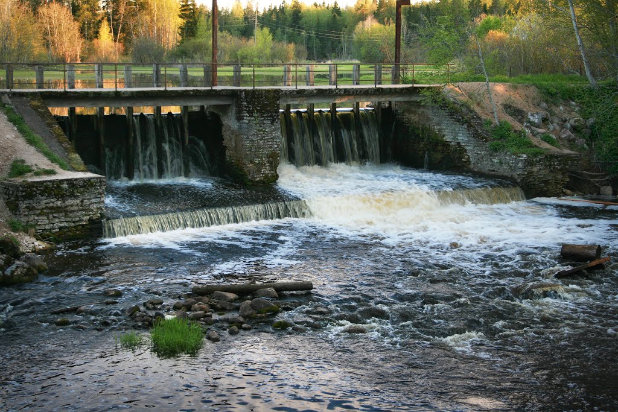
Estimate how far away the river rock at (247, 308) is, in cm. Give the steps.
Edge pixels: (238, 312), (256, 312)
True size ≈ 32.9 cm
Size in pixels = 256 − 238 = 18 px
Focal length ≈ 710 px
Distance from the camera = focal length × true size ÷ size in pixels = 710 × 32.9 ÷ 18 = 1297.7 cm
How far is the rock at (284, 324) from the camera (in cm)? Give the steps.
Edge pixels: (273, 323), (292, 326)
True size ≈ 33.9 cm
Size in pixels = √((292 − 273)² + (326 − 323)²) = 19 px
Distance from the camera = focal length × true size ÷ size in pixels = 710 × 33.9 ÷ 19 = 1266.8 cm
